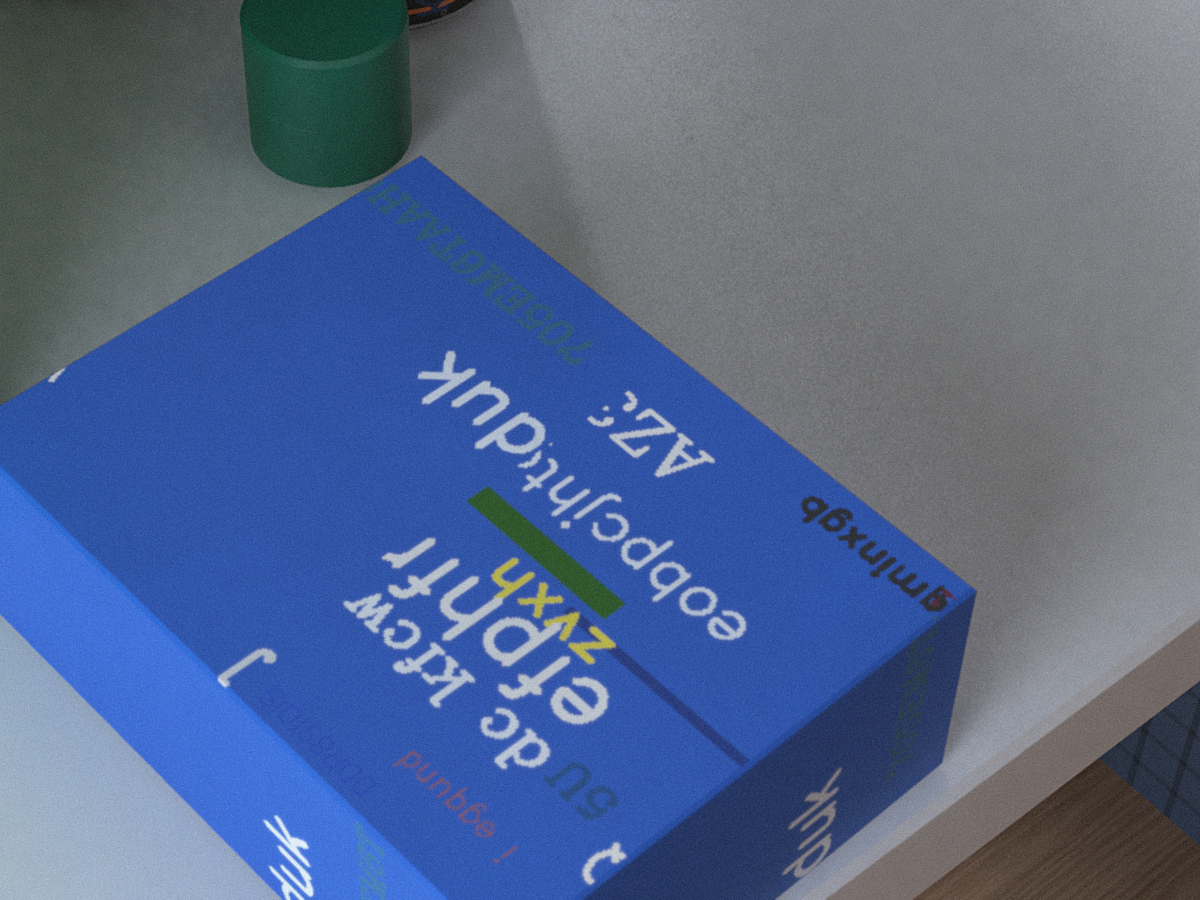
Question: how far between the spot at pixel [206, 260] and the cylinder @ [327, 87]
Answer: 4.5 cm

Question: Estimate the real-world distance between the spot at pixel [655, 326] and the spot at pixel [34, 645].
Answer: 14.7 cm

Question: What distance separates the spot at pixel [206, 260] from the camera?
Answer: 60.0 cm

Question: Looking at this photo, what's the depth of the spot at pixel [110, 620]?
Answer: 48.6 cm

Question: camera distance: the cylinder @ [327, 87] less than the spot at pixel [548, 710]? Return a boolean.
Answer: false

Question: Which is closer: the spot at pixel [34, 645], the spot at pixel [367, 714]?
Answer: the spot at pixel [367, 714]

Question: For this image, determine the depth of the spot at pixel [1135, 708].
Answer: 55.1 cm

